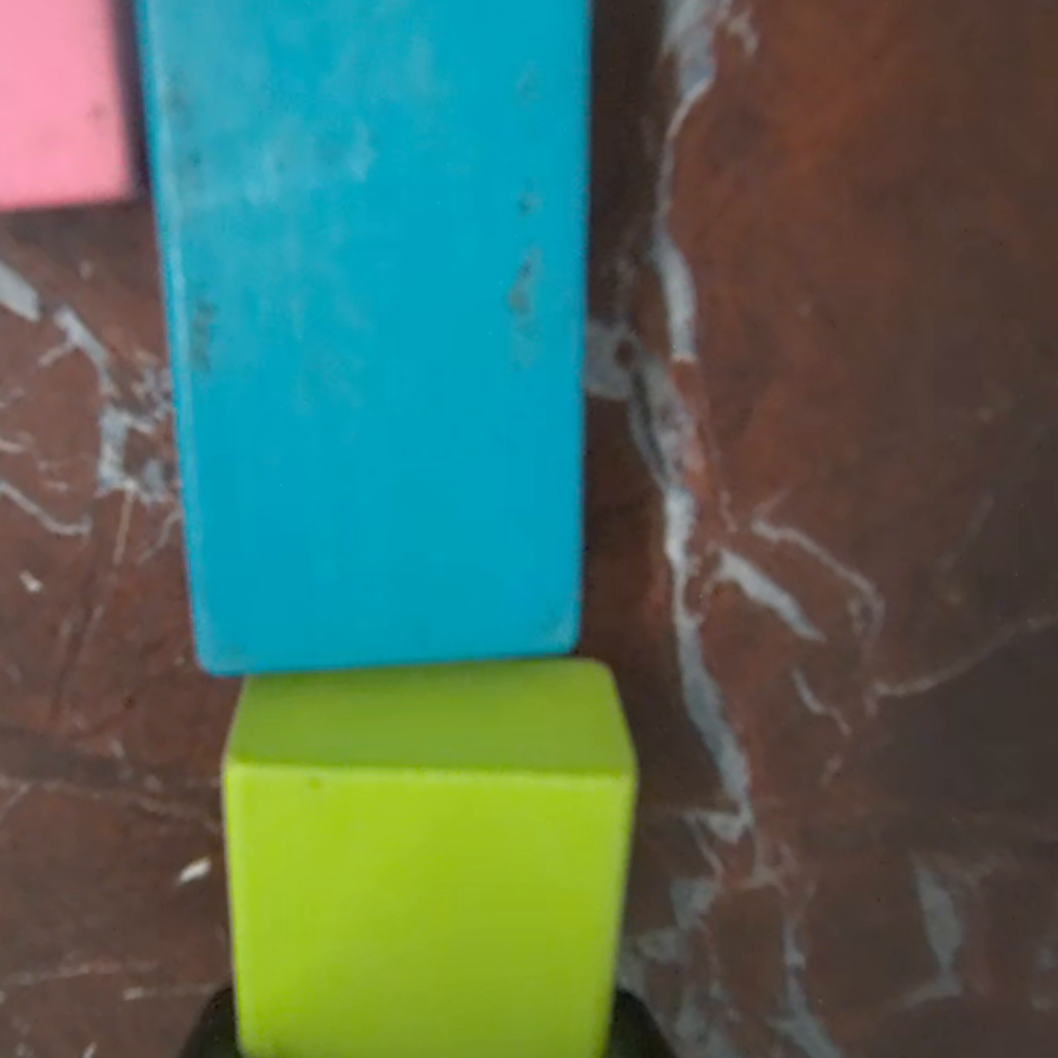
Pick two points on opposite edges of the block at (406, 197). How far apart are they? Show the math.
Actual span ~ 2.9 cm
Edges: (155, 202), (586, 195)
Span in pixels = sqrt((586 - 155)**2 + (202 - 195)**2) = 431 px
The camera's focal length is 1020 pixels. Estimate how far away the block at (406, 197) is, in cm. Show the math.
Distance = focal length * actual span / span in pixels = 1020 * 2.9 / 431 = 6.9 cm
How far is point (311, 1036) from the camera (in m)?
0.08
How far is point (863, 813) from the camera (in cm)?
10.2
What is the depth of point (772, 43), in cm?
8.3
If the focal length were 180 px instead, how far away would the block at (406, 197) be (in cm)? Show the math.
Distance = focal length * actual span / span in pixels = 180 * 2.9 / 431 = 1.2 cm
